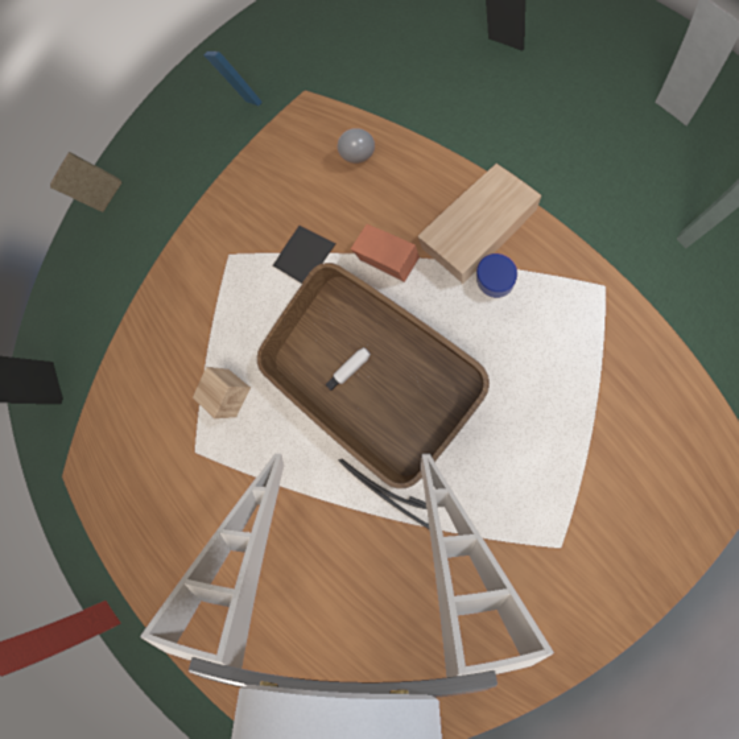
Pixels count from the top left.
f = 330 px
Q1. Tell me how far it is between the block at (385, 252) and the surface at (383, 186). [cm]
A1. 10.3 cm

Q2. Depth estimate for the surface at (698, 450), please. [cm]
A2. 21.1 cm

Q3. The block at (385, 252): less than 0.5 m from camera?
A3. yes

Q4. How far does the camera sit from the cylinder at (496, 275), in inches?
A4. 10.5 in

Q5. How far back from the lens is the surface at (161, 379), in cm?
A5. 39.8 cm

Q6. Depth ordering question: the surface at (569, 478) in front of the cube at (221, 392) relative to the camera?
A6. yes

